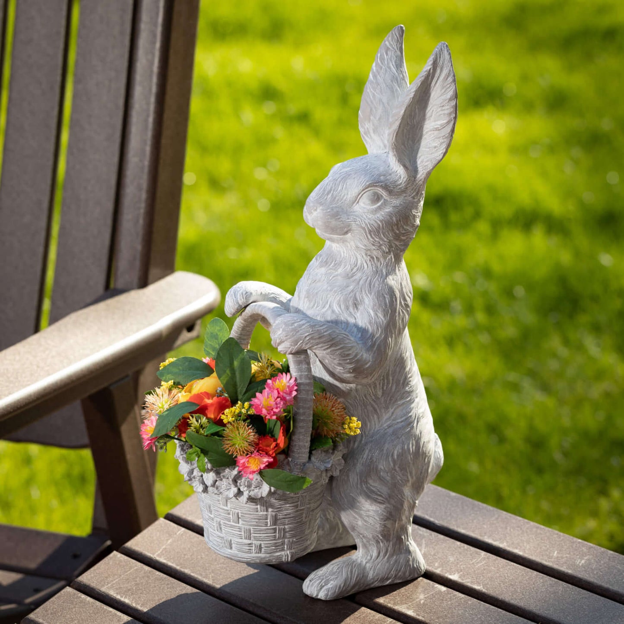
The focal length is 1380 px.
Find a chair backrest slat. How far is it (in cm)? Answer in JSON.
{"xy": [92, 155], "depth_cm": 174.0}
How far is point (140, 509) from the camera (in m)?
1.683
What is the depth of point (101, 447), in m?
1.629
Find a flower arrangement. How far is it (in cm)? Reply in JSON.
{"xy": [238, 410], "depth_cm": 125.2}
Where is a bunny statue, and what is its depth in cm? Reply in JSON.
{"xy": [369, 318], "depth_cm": 127.2}
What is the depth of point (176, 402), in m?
1.293
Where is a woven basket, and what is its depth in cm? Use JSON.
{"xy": [262, 503], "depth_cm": 126.6}
